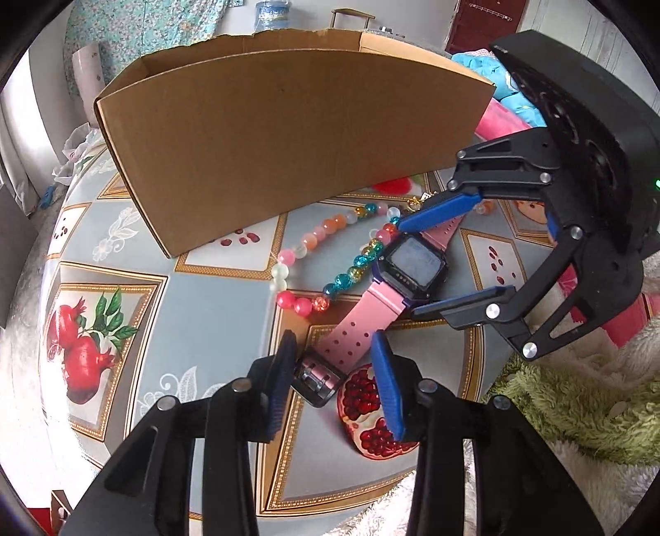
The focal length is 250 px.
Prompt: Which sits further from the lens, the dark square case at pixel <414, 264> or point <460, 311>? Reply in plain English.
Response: Between point <460, 311> and the dark square case at pixel <414, 264>, the one lying at greater depth is the dark square case at pixel <414, 264>.

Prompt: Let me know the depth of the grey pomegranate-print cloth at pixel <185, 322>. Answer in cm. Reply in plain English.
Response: In camera coordinates, the grey pomegranate-print cloth at pixel <185, 322> has a depth of 12.5 cm.

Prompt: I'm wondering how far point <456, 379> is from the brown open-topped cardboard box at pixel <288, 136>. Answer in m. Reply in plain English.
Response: The straight-line distance between the brown open-topped cardboard box at pixel <288, 136> and point <456, 379> is 0.167 m.

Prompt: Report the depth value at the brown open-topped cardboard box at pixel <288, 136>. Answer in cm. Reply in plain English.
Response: The brown open-topped cardboard box at pixel <288, 136> appears at a camera distance of 12.0 cm.

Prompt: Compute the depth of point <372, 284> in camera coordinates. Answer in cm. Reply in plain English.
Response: The distance from the camera to point <372, 284> is 15.3 cm.

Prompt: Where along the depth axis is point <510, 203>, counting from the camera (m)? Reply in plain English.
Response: In this image, the depth of point <510, 203> is roughly 0.229 m.

